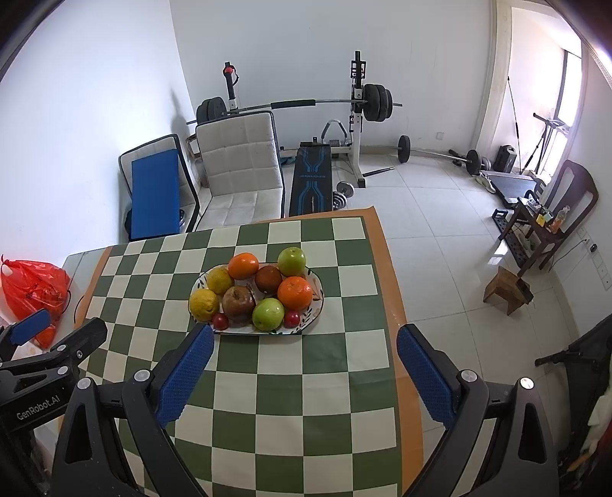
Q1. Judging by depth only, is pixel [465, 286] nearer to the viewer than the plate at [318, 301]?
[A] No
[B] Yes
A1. [A] No

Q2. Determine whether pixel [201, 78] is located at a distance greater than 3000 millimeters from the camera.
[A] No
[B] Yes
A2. [A] No

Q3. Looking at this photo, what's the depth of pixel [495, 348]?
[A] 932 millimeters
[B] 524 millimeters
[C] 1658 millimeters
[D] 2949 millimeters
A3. [A] 932 millimeters

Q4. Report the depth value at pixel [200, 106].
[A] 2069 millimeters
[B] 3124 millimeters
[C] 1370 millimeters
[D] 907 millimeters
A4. [C] 1370 millimeters

